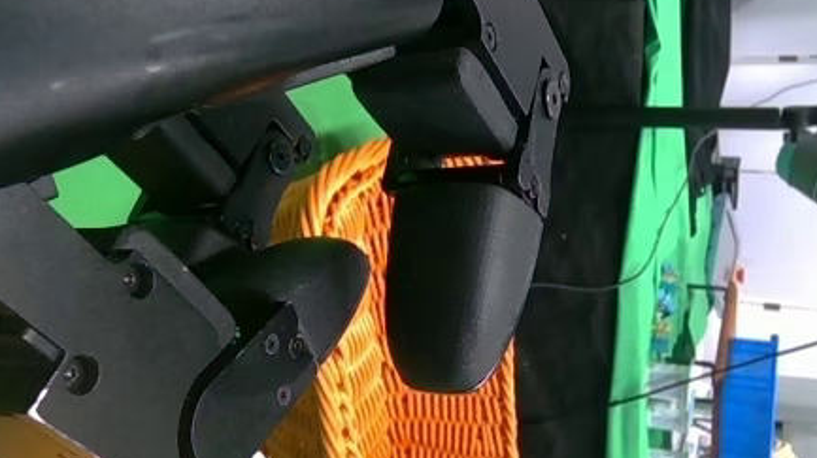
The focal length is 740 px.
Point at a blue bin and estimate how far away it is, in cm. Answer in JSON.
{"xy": [751, 387], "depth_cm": 107.5}
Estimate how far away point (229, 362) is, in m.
0.094
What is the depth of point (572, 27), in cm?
85.7
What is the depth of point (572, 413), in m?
1.053
